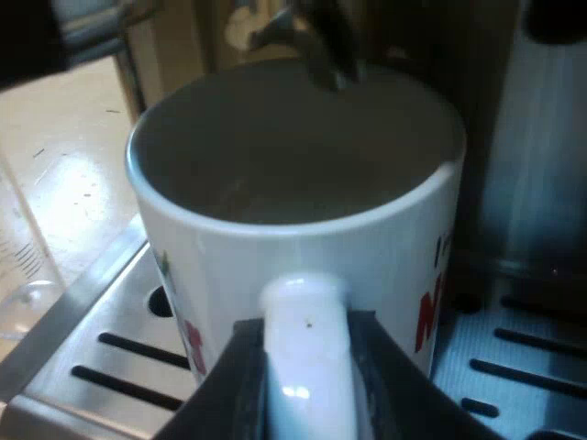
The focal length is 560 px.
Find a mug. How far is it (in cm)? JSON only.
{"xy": [378, 258], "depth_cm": 11.8}
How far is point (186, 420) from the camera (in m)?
0.073
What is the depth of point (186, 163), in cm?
15.8
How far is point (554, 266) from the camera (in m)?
0.212
